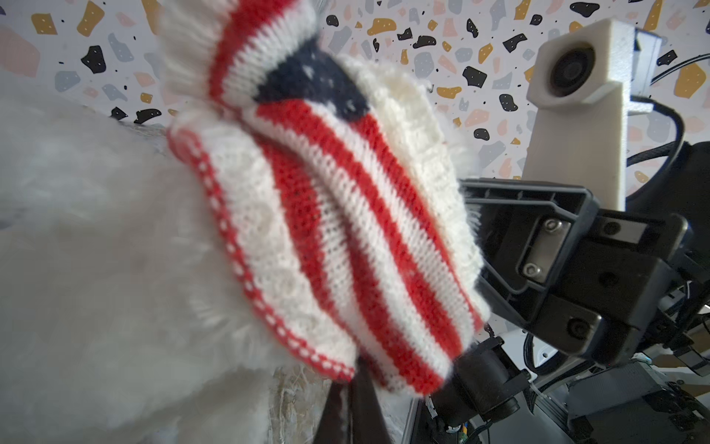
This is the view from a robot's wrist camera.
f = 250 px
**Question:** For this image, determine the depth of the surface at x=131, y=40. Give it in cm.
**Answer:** It's about 45 centimeters away.

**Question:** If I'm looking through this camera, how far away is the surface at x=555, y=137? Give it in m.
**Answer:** Estimated at 0.14 meters.

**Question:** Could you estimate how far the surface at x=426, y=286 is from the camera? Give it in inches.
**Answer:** About 3 inches from the camera.

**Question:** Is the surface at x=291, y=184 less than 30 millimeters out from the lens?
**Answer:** No

